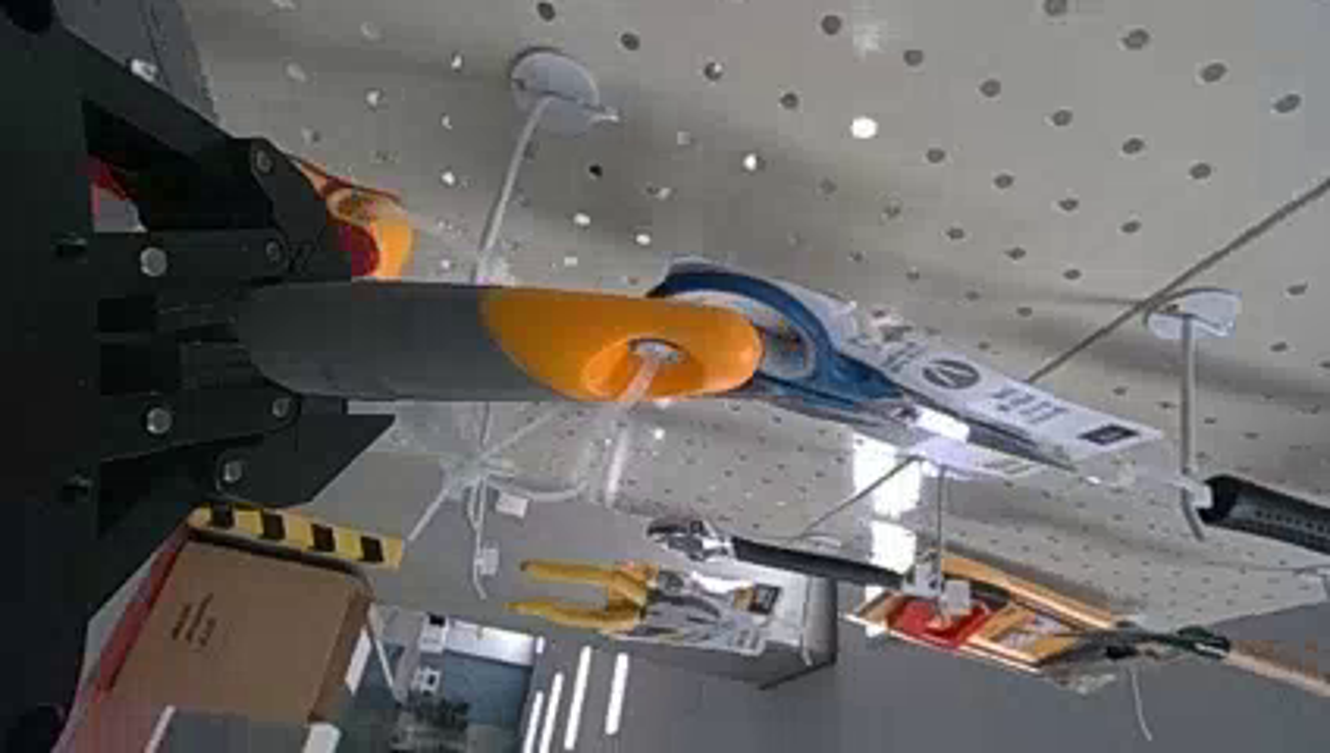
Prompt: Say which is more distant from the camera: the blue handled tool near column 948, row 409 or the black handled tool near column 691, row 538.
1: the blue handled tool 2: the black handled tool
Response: 2

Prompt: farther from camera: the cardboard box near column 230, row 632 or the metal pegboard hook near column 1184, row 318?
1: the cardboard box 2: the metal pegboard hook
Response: 1

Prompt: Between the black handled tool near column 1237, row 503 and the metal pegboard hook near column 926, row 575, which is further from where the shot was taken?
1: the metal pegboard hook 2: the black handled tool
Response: 1

